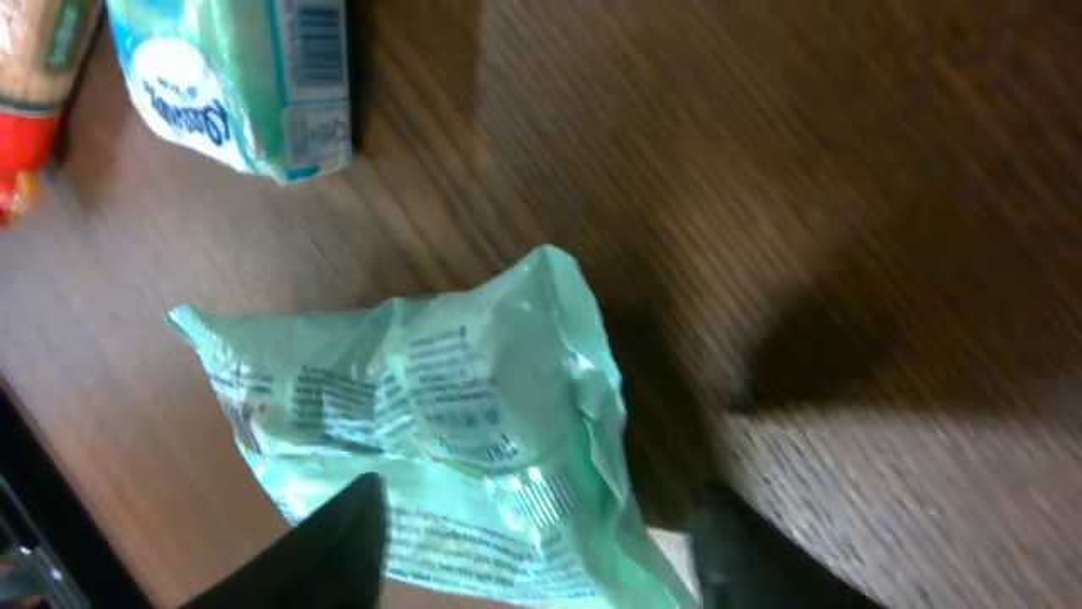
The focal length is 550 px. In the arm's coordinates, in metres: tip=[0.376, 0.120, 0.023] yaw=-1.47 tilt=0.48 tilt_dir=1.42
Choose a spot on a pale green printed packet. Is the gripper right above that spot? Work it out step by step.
Pale green printed packet: at (442, 425)
Where the gripper would land: (534, 503)
Offset right in the image ≈ -0.013 m
Offset up in the image ≈ 0.015 m
Image right, in the arm's axes = (cos(yaw), sin(yaw)) = (cos(-1.47), sin(-1.47)) = (0.101, -0.995)
Image up, in the arm's axes = (-sin(yaw), cos(yaw)) = (0.995, 0.101)
Move = offset right * image right + offset up * image up = -0.013 * (0.101, -0.995) + 0.015 * (0.995, 0.101) = (0.014, 0.014) m
Goal = tip + move = (0.376, 0.120) + (0.014, 0.014) = (0.390, 0.134) m
Distance to move = sqrt(0.014^2 + 0.014^2) = 0.01980 m
Lined up (within 0.02 m)? 0.01980 < 0.02, so yes
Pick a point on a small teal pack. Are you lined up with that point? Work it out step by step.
Small teal pack: at (239, 85)
Where the gripper would land: (534, 503)
Offset right in the image ≈ -0.068 m
Offset up in the image ≈ 0.070 m
Image right, in the arm's axes = (cos(yaw), sin(yaw)) = (cos(-1.47), sin(-1.47)) = (0.101, -0.995)
Image up, in the arm's axes = (-sin(yaw), cos(yaw)) = (0.995, 0.101)
Move = offset right * image right + offset up * image up = -0.068 * (0.101, -0.995) + 0.070 * (0.995, 0.101) = (0.063, 0.075) m
Goal = tip + move = (0.376, 0.120) + (0.063, 0.075) = (0.439, 0.195) m
Distance to move = sqrt(0.063^2 + 0.075^2) = 0.098 m
Lined up (within 0.02 m)? 0.098 >= 0.02, so no
